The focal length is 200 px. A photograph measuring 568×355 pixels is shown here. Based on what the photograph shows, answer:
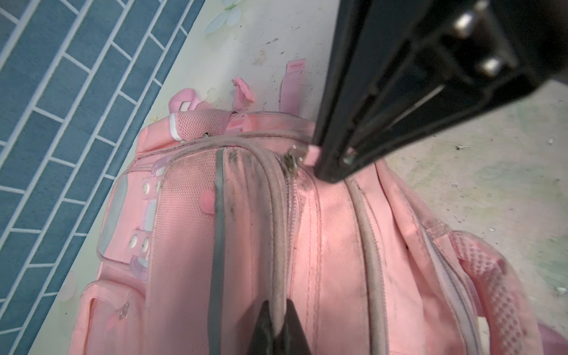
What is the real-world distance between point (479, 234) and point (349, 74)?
0.644 feet

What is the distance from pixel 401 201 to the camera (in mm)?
126

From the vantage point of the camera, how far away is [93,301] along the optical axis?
0.23m

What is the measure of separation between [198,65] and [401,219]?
0.43 metres

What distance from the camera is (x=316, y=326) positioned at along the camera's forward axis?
9.5 cm

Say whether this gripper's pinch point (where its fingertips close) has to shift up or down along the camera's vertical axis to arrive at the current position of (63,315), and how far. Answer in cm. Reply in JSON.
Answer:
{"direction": "down", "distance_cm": 15.9}

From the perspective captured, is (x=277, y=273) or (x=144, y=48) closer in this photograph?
(x=277, y=273)

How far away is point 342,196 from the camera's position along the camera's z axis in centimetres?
10.5

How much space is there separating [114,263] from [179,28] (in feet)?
1.51

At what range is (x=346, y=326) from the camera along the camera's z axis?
9.2 centimetres

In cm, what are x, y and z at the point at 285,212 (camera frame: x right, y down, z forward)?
(0.4, 0.8, 9.1)

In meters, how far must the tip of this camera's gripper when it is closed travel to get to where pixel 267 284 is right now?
0.01

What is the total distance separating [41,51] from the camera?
0.967 feet

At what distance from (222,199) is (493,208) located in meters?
0.22

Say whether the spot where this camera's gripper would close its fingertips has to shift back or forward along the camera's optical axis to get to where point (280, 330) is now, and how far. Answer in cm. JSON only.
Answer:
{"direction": "back", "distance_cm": 1.8}

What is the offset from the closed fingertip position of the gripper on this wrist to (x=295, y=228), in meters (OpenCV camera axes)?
(0.010, -0.035, 0.001)

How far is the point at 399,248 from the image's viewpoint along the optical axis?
125 mm

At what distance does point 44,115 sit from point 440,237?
0.53m

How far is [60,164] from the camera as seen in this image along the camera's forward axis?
0.35m

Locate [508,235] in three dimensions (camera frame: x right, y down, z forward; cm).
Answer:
(19.1, 3.1, 16.3)

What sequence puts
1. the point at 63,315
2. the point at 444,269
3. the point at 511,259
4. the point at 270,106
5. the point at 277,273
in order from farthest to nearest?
1. the point at 63,315
2. the point at 270,106
3. the point at 511,259
4. the point at 444,269
5. the point at 277,273

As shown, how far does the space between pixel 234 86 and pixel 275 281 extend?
1.075 feet

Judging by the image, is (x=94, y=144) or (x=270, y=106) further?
(x=94, y=144)

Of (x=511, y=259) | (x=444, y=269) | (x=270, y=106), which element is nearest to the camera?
(x=444, y=269)

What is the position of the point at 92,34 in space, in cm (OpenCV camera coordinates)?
(-30.5, -24.9, 33.2)

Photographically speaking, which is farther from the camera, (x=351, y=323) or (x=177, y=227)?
(x=177, y=227)

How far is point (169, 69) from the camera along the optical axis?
0.45m
